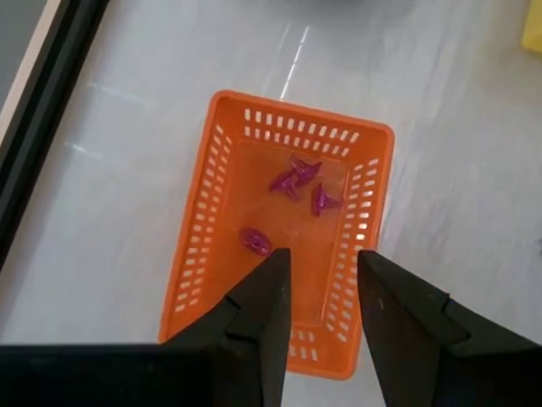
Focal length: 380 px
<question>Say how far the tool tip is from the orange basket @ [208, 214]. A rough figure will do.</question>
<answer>The orange basket @ [208, 214] is 15 cm away.</answer>
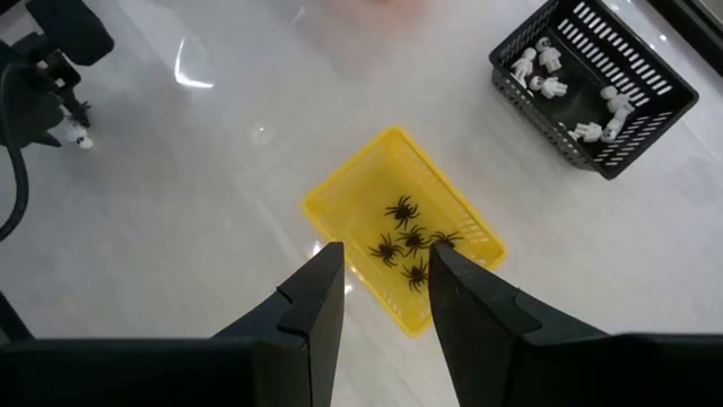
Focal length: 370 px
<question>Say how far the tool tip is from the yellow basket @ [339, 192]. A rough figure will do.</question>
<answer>The yellow basket @ [339, 192] is 26 cm away.</answer>
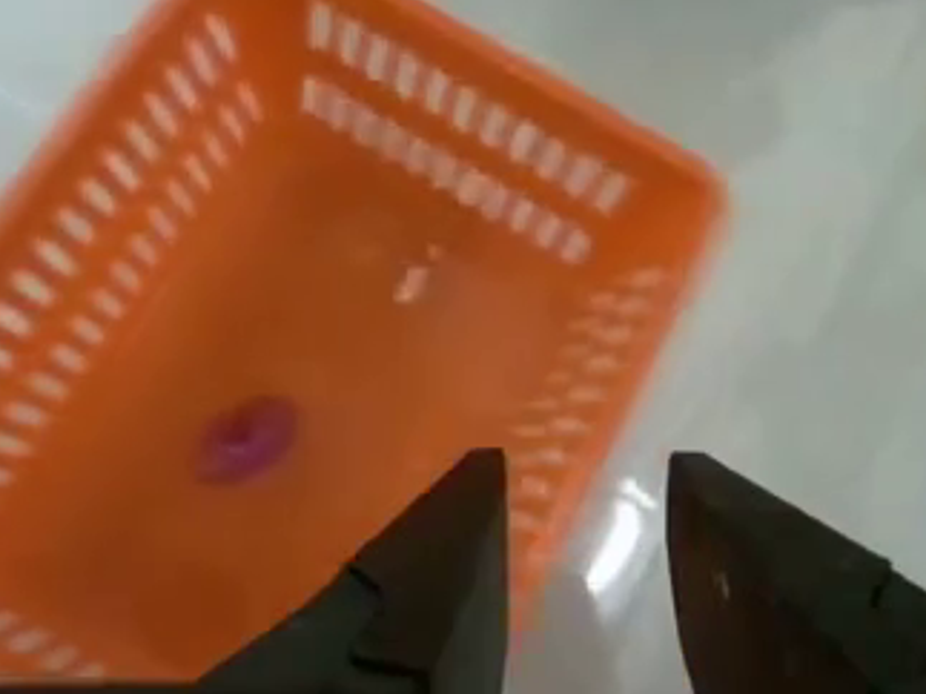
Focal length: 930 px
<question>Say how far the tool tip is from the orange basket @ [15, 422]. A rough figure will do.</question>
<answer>The orange basket @ [15, 422] is 13 cm away.</answer>
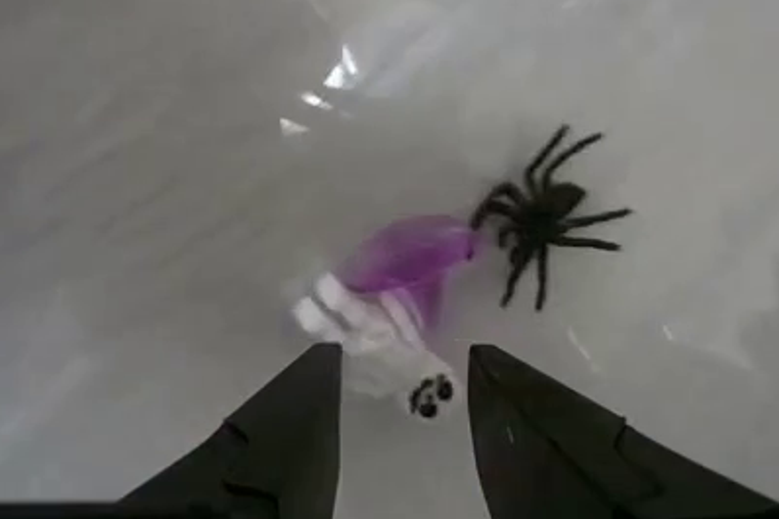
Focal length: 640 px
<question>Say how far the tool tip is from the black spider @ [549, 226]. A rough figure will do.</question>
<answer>The black spider @ [549, 226] is 4 cm away.</answer>
